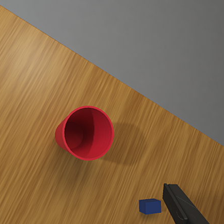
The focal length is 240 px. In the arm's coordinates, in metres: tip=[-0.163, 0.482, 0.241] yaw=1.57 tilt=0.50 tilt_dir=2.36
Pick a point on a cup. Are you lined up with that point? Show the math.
Cup: at (86, 133)
Where the gripper would land: (23, 158)
Offset right in the image ≈ 0.115 m
Offset up in the image ≈ 0.049 m
Image right, in the arm's axes = (cos(yaw), sin(yaw)) = (cos(1.57), sin(1.57)) = (0.001, 1.000)
Image up, in the arm's axes = (-sin(yaw), cos(yaw)) = (-1.000, 0.001)
Move = offset right × image right + offset up × image up = 0.115 × (0.001, 1.000) + 0.049 × (-1.000, 0.001) = (-0.049, 0.115) m
Goal = tip + move = (-0.163, 0.482) + (-0.049, 0.115) = (-0.212, 0.597) m
Distance to move = √((-0.049)² + 0.115²) = 0.125 m
Lined up (within 0.02 m)? 0.125 ≥ 0.02, so no
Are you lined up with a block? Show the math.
Block: at (150, 206)
Where the gripper would land: (23, 158)
Offset right in the image ≈ 0.257 m
Offset up in the image ≈ -0.100 m
Image right, in the arm's axes = (cos(yaw), sin(yaw)) = (cos(1.57), sin(1.57)) = (0.001, 1.000)
Image up, in the arm's axes = (-sin(yaw), cos(yaw)) = (-1.000, 0.001)
Move = offset right × image right + offset up × image up = 0.257 × (0.001, 1.000) + (-0.100) × (-1.000, 0.001) = (0.100, 0.257) m
Goal = tip + move = (-0.163, 0.482) + (0.100, 0.257) = (-0.063, 0.739) m
Distance to move = √(0.100² + 0.257²) = 0.276 m
Lined up (within 0.02 m)? 0.276 ≥ 0.02, so no
